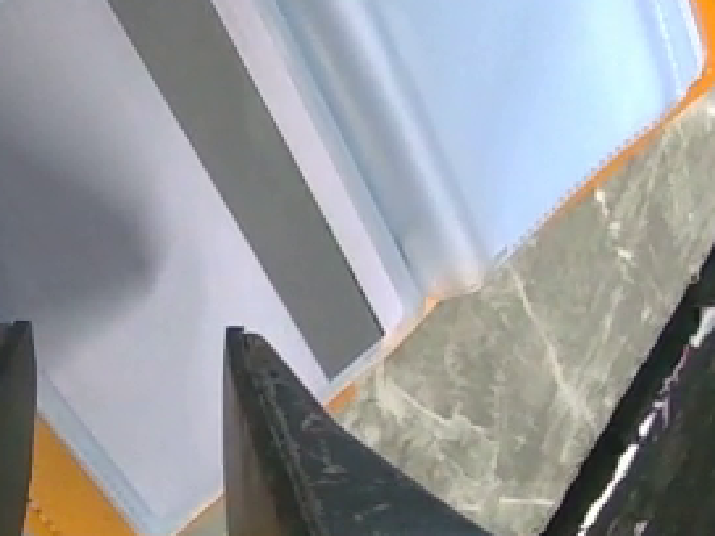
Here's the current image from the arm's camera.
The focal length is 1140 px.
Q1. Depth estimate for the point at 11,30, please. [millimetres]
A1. 140 mm, roughly.

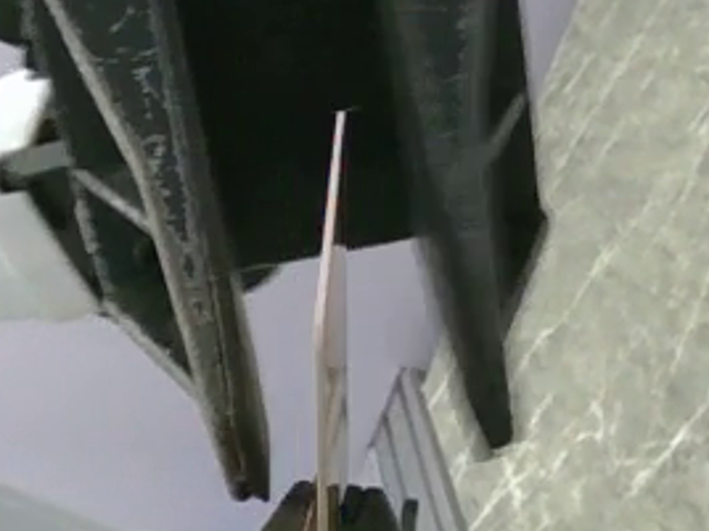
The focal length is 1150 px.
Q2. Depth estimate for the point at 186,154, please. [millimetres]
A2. 149 mm, roughly.

